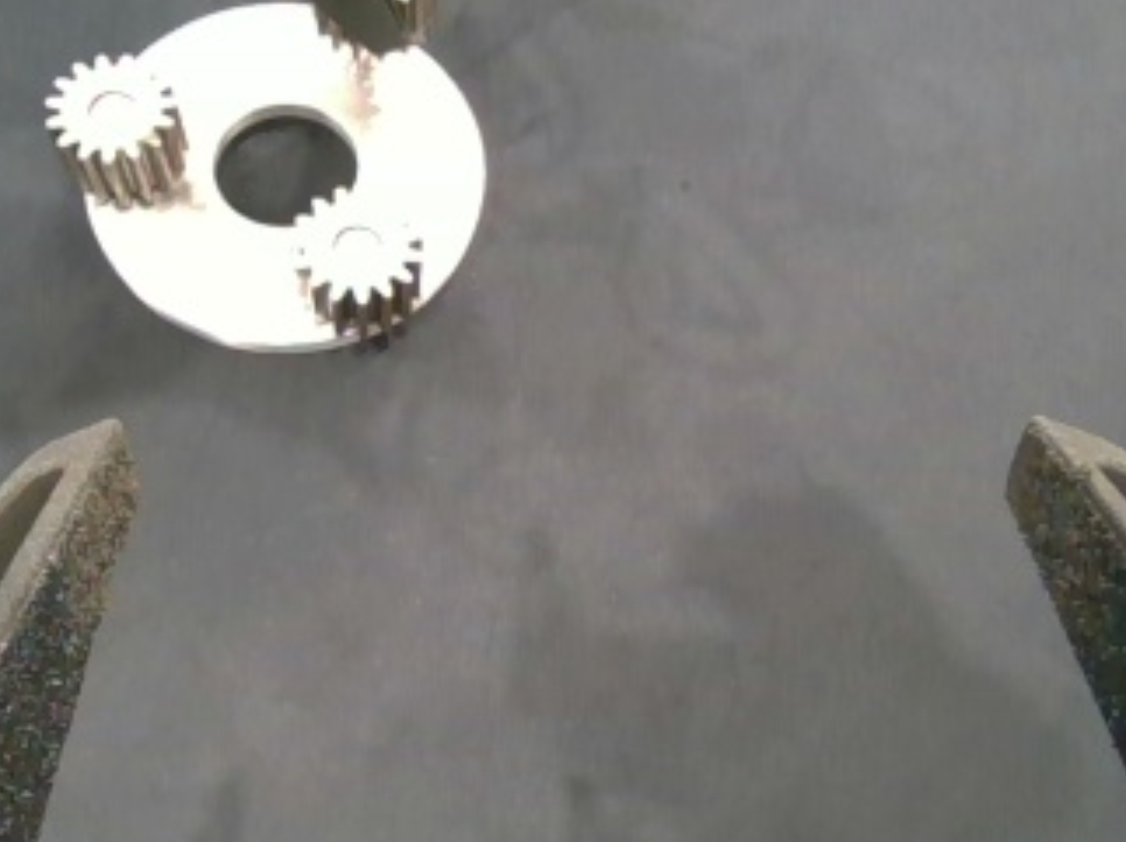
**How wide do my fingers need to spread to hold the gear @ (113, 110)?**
4.0 cm

